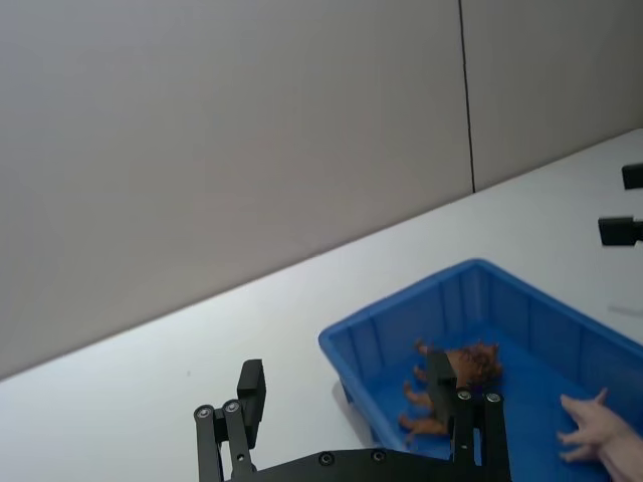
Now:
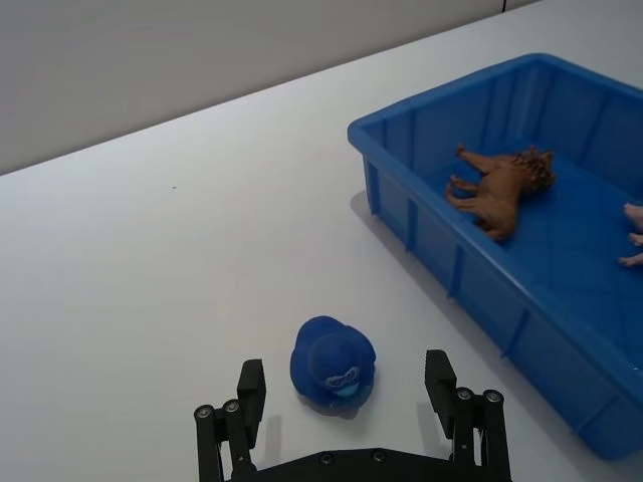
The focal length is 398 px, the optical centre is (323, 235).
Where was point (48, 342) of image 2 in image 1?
out of view
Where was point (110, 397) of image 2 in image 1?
out of view
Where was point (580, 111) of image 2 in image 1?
[515, 308]
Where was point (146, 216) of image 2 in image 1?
[160, 405]
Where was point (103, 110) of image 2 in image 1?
[138, 304]
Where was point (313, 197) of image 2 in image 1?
[302, 385]
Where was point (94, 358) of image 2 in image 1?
out of view
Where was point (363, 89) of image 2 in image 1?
[351, 274]
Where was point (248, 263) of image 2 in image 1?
hidden
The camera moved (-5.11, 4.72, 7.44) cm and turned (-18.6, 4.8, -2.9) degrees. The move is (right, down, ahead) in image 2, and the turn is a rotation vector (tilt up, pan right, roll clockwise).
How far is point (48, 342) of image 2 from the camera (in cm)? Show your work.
In image 1: out of view, so can't triangulate
Depth ≈ 27.2 cm
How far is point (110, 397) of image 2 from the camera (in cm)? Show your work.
In image 1: out of view, so can't triangulate
Depth ≈ 23.9 cm
